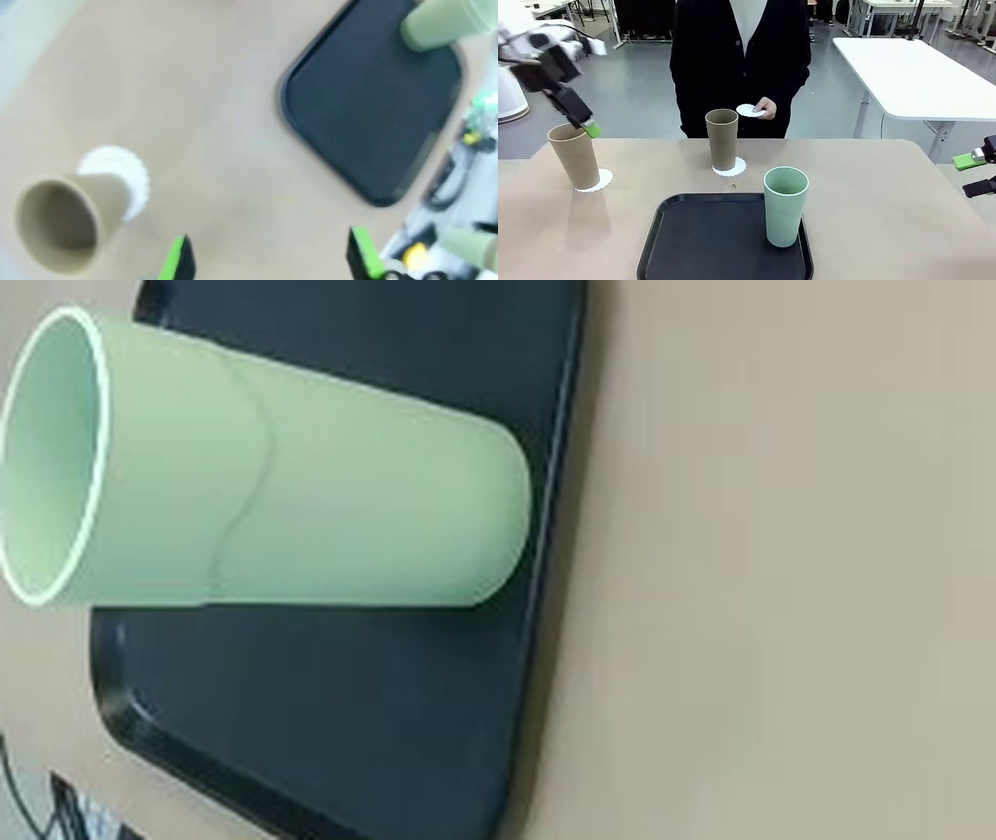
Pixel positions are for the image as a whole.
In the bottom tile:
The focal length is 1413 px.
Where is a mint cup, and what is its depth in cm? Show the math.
Location: (267, 511)
Edges: (265, 359), (265, 604)
Size in the image = 604 - 359 = 245 px
Real size ~ 7.4 cm
Distance = focal length * real size / size in the image = 1413 * 7.4 / 245 = 42.7 cm
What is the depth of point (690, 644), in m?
0.408
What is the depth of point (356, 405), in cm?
42.2
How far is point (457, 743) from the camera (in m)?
0.492
